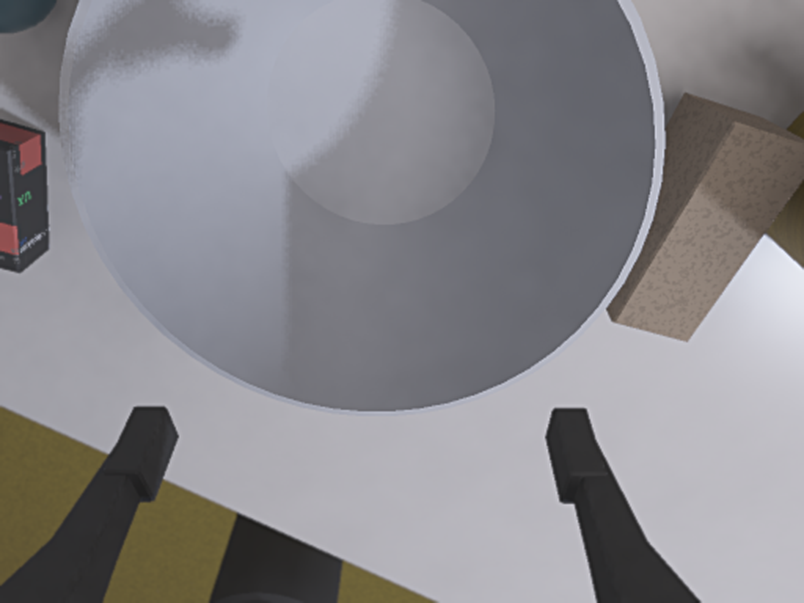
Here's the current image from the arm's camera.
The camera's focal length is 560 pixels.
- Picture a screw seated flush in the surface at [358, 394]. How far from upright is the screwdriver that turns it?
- Around 78°.
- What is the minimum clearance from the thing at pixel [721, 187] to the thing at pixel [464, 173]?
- Around 1.5 in.
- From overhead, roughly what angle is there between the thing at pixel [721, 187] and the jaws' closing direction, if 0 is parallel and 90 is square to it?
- Around 74°.
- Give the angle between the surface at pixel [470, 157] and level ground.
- Around 0°.
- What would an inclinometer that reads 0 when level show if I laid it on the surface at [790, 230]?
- Around 88°.
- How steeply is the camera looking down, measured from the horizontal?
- Around 57°.
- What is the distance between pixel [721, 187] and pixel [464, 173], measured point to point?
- Around 3.5 in.
